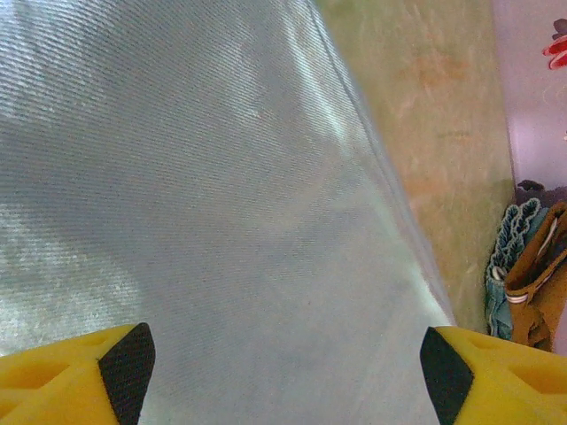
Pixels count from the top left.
Input: Pick the farther one: the point at (448, 144) or the point at (303, 27).
a) the point at (303, 27)
b) the point at (448, 144)
Output: b)
Input: Let me know whether the point at (70, 154) is farther from the camera than 60 millimetres.
a) Yes
b) No
Output: a)
Input: Judge whether the point at (462, 206) lies more than 200 millimetres away from the camera.
a) No
b) Yes
Output: b)
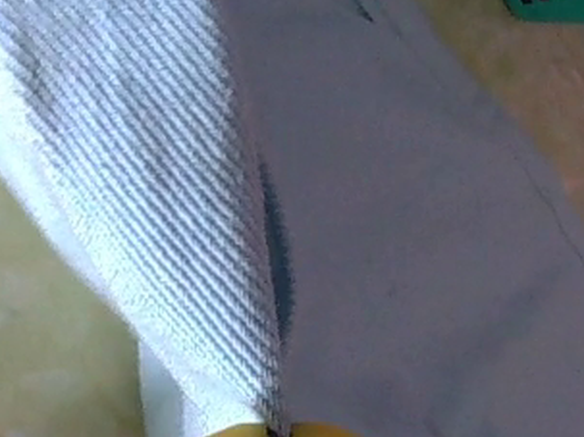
Input: Pick the farther one: the point at (509, 79) or the point at (216, 29).
a) the point at (509, 79)
b) the point at (216, 29)
Output: a)
Input: Let me know whether the point at (257, 303) is farther from the camera than 60 millimetres.
a) No
b) Yes
Output: b)
Input: Judge whether the point at (60, 14) lies more than 80 millimetres away from the camera.
a) No
b) Yes
Output: b)
